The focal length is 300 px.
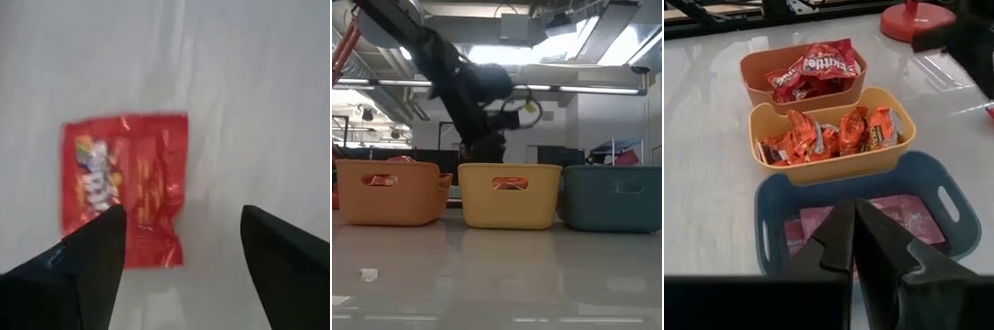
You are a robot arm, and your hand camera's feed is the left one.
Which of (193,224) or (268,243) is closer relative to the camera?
(268,243)

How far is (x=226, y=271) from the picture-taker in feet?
0.504

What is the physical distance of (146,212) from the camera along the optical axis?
158 mm

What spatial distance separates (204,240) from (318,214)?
0.059 m

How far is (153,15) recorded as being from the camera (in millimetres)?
189

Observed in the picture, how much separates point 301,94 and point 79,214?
0.454ft

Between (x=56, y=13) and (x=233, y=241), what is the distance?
0.604ft

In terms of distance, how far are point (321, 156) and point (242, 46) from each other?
0.253ft

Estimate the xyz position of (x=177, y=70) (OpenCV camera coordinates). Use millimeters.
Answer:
(7, -56, 179)

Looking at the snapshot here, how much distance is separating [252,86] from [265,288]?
11.9 cm

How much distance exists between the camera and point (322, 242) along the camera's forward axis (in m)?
0.076

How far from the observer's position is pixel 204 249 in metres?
0.157

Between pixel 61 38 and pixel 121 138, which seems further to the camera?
pixel 61 38

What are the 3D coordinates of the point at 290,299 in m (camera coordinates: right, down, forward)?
(0.031, 0.033, 0.074)

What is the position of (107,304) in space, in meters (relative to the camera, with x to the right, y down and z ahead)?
(-0.016, 0.038, 0.081)

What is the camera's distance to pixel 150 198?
0.523 ft

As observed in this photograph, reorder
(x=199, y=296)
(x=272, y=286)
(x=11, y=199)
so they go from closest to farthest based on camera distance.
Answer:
(x=272, y=286)
(x=199, y=296)
(x=11, y=199)

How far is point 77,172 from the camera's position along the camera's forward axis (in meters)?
0.162

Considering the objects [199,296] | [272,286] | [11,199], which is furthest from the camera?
[11,199]

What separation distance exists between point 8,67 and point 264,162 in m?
0.173

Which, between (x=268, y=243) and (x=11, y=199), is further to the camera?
(x=11, y=199)

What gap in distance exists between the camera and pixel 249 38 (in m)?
0.178

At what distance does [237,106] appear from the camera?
171mm
